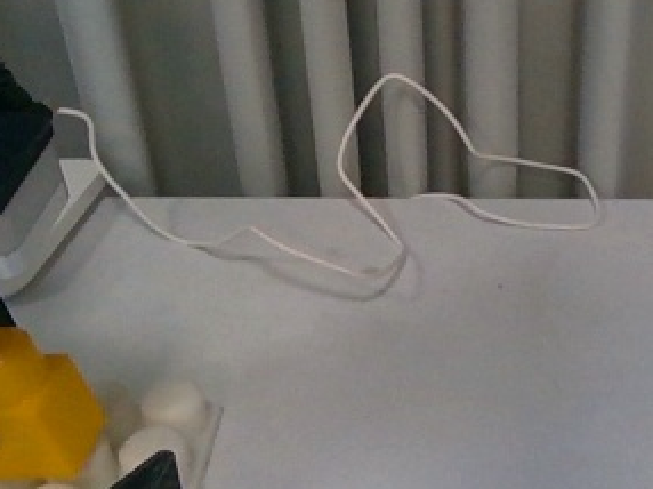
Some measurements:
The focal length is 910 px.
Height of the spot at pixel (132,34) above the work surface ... 9.6 cm
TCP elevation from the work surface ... 20.4 cm
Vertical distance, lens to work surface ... 27.6 cm
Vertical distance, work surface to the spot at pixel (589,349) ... 0.0 cm
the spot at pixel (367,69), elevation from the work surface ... 7.6 cm
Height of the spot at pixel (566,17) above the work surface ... 10.6 cm
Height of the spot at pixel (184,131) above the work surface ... 2.3 cm
